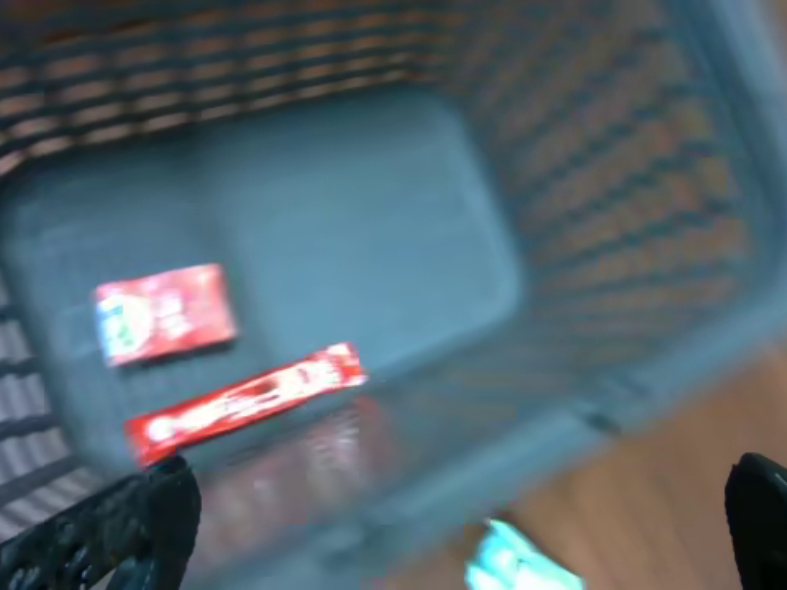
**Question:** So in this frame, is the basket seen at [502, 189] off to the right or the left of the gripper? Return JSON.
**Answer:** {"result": "right"}

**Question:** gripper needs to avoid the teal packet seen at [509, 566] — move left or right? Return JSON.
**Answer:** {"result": "left"}

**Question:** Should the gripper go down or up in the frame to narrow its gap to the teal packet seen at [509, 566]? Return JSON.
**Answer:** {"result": "down"}

